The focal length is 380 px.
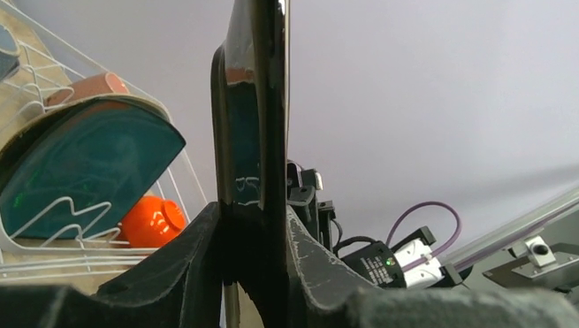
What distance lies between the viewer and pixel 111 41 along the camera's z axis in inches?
28.41

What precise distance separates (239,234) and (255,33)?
2.16 inches

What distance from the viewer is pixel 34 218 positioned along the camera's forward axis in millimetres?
370

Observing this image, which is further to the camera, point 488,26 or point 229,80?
point 488,26

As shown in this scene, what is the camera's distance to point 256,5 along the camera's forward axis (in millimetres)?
80

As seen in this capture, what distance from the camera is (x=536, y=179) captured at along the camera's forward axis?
34.04 inches

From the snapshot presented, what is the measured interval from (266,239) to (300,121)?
703 mm

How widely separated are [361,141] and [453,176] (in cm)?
22.1

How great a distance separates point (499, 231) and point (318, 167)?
445 millimetres

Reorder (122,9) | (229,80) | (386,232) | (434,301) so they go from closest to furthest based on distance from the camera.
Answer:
(434,301) < (229,80) < (122,9) < (386,232)

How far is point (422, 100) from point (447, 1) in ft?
0.64

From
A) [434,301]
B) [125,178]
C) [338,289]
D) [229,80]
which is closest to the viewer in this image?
[434,301]

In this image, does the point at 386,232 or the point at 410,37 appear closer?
the point at 410,37

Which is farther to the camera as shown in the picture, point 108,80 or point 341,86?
point 341,86

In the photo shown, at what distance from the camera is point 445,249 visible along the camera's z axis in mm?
895

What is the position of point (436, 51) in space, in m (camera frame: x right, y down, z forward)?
(0.294, -0.225, 0.767)

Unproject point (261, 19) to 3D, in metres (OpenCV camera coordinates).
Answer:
(-0.006, -0.031, 0.080)

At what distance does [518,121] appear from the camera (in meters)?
0.82

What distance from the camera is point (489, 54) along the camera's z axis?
0.78 meters

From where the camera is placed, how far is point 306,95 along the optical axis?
77.7 centimetres

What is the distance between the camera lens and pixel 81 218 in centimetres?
42.8

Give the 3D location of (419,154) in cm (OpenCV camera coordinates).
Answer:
(27.7, -2.2, 83.0)

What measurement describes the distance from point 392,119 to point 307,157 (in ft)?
0.64
